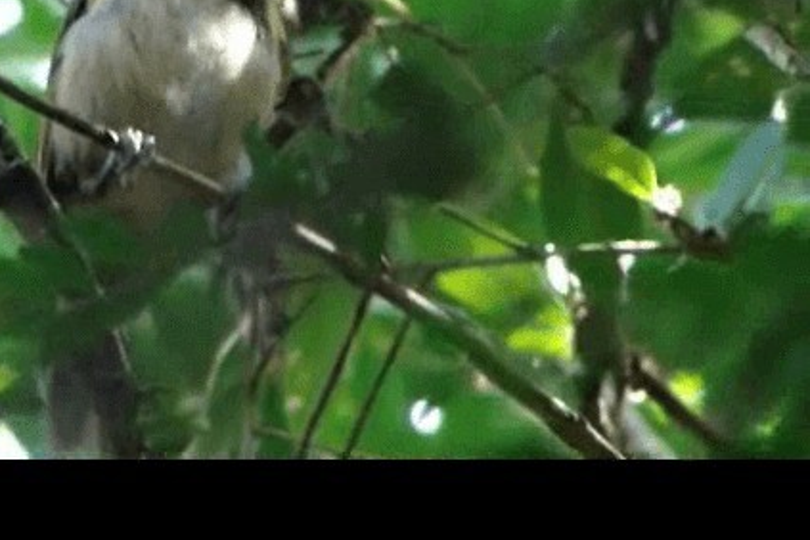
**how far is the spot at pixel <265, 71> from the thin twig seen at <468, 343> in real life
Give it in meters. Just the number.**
0.412

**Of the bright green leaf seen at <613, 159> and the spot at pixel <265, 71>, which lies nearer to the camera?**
bright green leaf seen at <613, 159>

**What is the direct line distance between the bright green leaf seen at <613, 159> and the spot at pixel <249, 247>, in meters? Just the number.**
0.116

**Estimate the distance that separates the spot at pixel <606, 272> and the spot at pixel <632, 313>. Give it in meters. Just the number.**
0.030

